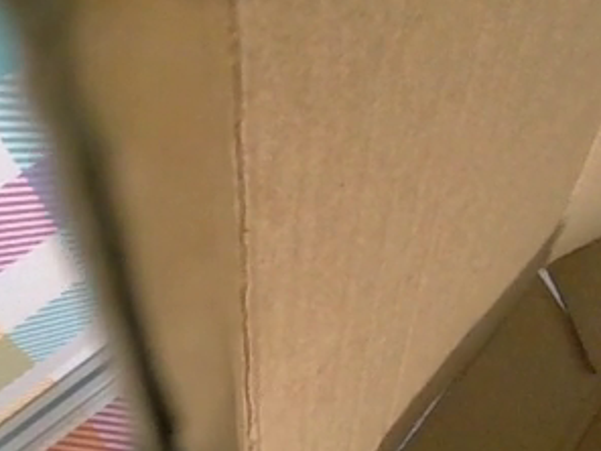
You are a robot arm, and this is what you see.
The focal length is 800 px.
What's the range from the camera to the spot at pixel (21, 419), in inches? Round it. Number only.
31
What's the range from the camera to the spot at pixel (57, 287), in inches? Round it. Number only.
26
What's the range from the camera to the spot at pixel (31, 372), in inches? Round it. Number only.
29
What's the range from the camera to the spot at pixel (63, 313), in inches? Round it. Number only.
27
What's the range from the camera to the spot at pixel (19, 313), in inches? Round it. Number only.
26
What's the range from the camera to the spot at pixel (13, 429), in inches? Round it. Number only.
31
